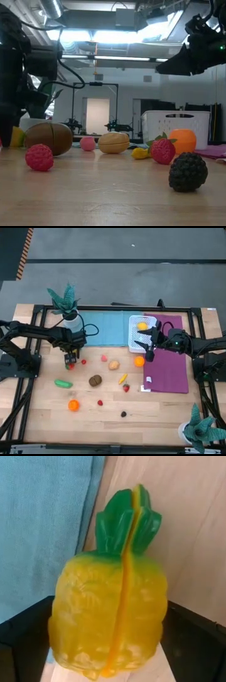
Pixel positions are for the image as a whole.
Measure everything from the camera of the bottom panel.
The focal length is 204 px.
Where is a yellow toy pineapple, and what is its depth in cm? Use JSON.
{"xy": [108, 612], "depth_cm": 7.6}
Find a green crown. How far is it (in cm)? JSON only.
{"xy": [126, 519], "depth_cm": 8.0}
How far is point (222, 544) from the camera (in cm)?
9.3
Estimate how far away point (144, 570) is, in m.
0.078
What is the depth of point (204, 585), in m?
0.100
